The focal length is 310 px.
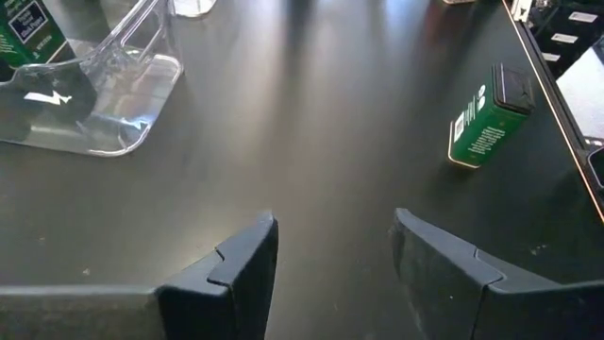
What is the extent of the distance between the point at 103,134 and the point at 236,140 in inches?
4.76

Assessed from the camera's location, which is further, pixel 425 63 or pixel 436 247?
pixel 425 63

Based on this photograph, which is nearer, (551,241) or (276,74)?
(551,241)

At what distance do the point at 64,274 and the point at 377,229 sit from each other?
0.24 m

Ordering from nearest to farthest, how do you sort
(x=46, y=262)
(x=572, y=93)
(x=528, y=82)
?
(x=46, y=262)
(x=528, y=82)
(x=572, y=93)

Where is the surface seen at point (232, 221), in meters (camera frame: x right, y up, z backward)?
(-0.060, -0.040, -0.256)

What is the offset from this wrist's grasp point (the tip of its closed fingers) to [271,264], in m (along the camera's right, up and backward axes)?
(-0.020, -0.008, 0.019)

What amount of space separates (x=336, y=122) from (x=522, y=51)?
0.32 metres

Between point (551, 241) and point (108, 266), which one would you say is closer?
point (108, 266)

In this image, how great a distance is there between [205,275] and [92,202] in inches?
9.72

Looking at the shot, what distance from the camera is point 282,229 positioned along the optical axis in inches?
10.05

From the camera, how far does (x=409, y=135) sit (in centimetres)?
32.6

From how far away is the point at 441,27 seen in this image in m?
0.45

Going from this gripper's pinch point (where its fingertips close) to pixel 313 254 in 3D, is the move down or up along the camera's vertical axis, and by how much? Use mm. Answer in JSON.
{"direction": "down", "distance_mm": 46}

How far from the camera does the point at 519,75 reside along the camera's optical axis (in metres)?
0.27

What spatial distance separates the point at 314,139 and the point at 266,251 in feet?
0.77

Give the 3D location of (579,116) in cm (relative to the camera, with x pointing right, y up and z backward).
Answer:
(147.1, 30.3, -161.5)

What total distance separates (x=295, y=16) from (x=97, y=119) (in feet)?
0.96

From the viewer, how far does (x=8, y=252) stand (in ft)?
0.74

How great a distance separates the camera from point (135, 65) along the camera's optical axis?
25.0 cm

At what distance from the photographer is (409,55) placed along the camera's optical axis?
405 mm

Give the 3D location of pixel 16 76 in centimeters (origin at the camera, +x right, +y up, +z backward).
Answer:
(-17.8, 6.0, -18.7)

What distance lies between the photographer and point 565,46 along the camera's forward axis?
1.993ft

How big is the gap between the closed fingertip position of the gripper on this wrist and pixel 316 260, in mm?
144

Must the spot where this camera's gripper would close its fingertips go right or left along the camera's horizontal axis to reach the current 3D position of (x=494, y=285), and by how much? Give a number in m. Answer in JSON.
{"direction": "right", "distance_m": 0.026}

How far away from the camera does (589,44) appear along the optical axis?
0.60 metres

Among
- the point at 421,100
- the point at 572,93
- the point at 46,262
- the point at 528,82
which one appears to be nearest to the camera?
the point at 46,262
